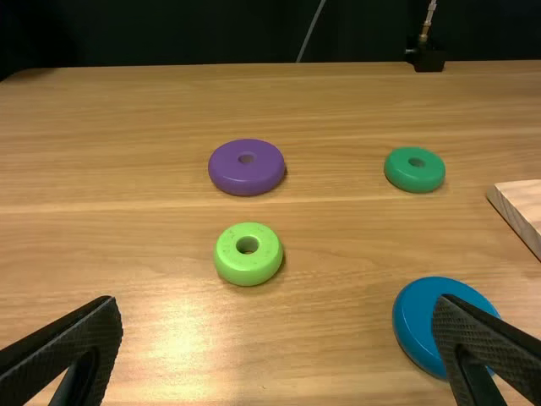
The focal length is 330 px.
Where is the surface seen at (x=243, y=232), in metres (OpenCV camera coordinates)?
(-0.023, 0.024, 0.257)

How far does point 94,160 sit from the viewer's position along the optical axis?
36.1 cm

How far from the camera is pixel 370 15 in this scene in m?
0.565

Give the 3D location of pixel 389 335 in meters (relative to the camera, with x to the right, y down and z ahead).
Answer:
(0.076, 0.088, 0.216)

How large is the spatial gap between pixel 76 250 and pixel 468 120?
1.531ft

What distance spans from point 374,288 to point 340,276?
2.6cm

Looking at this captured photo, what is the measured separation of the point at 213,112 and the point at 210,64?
19.8 centimetres

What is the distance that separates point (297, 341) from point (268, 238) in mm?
76

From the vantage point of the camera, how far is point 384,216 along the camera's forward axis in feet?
0.975

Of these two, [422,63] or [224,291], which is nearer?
[224,291]

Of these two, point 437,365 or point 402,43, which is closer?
point 437,365

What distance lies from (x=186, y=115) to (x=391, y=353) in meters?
0.363

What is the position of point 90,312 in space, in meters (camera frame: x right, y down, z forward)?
(-0.041, 0.025, 0.073)

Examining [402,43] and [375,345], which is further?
[402,43]

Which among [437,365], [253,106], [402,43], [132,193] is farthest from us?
[402,43]

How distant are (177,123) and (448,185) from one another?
323 millimetres

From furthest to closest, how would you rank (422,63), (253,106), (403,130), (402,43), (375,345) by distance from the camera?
(402,43) > (422,63) > (253,106) > (403,130) > (375,345)

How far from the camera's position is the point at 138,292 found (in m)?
0.240

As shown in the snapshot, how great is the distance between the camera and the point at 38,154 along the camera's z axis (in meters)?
0.371

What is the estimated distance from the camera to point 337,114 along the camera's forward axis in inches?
17.14

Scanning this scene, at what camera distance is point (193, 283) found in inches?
9.66

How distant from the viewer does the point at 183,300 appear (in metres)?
0.235

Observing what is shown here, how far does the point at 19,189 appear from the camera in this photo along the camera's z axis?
0.326m
